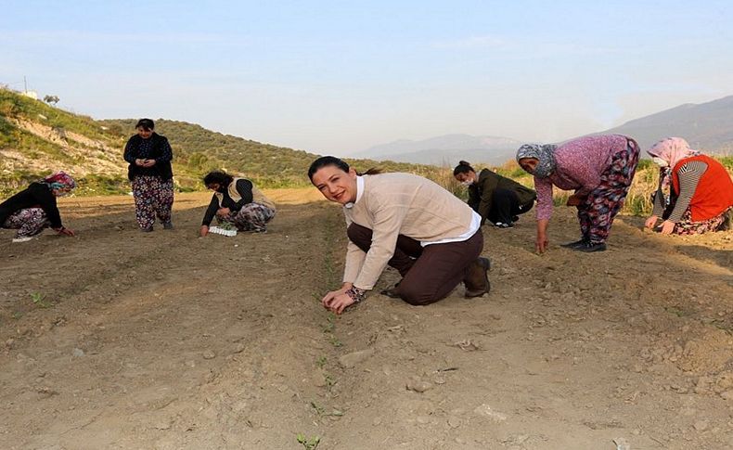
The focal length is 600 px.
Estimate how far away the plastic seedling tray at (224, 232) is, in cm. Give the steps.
Endpoints: (208, 229), (237, 233)
True size ≈ 33.0 cm
Size in the image = √((237 - 208)² + (233 - 229)²) = 29 px
Distance from the camera = focal length × true size / size in the image = 600 × 33.0 / 29 = 682.8 cm
